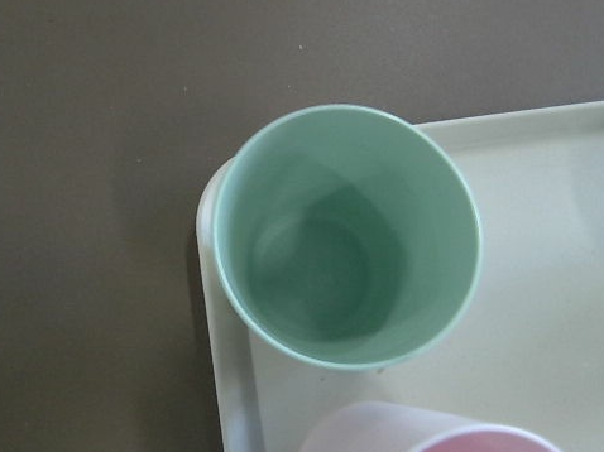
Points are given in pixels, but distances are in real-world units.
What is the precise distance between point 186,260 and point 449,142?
0.415 feet

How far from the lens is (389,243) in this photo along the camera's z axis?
9.05 inches

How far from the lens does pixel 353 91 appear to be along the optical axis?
27.0 cm

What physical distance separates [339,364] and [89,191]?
0.14 m

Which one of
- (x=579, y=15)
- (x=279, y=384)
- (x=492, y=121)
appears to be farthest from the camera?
(x=579, y=15)

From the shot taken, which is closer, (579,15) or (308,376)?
(308,376)

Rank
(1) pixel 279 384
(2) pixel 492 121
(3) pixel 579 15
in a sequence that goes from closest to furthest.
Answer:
(1) pixel 279 384 < (2) pixel 492 121 < (3) pixel 579 15

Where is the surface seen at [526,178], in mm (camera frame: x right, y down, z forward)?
(100, -21, 266)

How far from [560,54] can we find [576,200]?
0.07 m

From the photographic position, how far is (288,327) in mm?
240

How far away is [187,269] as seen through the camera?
244 mm

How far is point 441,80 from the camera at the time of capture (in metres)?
0.28

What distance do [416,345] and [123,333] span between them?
0.410 feet

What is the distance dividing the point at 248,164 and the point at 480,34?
0.16 metres

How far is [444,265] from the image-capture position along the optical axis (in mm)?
189

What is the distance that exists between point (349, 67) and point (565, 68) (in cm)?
10.4

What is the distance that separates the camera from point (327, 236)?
0.25 meters

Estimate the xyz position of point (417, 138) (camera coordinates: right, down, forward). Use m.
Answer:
(0.035, -0.026, 0.177)

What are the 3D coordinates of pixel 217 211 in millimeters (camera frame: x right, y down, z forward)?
(-24, -4, 166)

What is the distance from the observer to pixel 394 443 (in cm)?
18.6

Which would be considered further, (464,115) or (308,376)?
(464,115)

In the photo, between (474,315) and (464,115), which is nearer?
(474,315)

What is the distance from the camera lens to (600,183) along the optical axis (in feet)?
0.88
